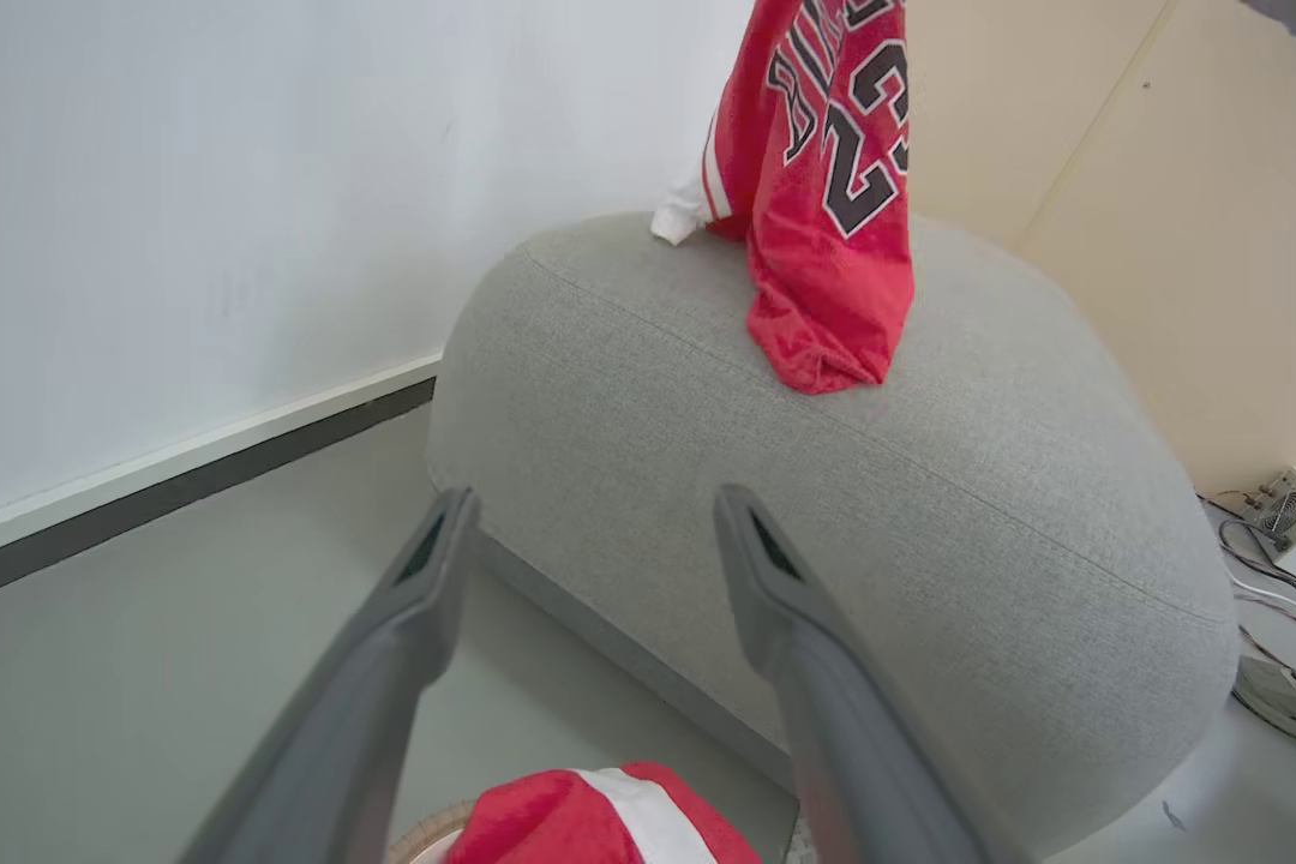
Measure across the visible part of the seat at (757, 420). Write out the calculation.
True size ≈ 50.9 cm
Endpoints: (516, 250), (1202, 734)
Size in the image = √((1202 - 516)² + (734 - 250)²) = 840 px
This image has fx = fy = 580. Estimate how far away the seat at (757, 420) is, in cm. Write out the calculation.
Depth = focal length × true size / size in the image = 580 × 50.9 / 840 = 35.1 cm
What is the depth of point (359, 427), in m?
0.697
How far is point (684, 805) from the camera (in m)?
0.292
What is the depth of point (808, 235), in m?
0.344
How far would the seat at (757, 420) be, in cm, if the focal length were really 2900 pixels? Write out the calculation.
Depth = focal length × true size / size in the image = 2900 × 50.9 / 840 = 175.7 cm
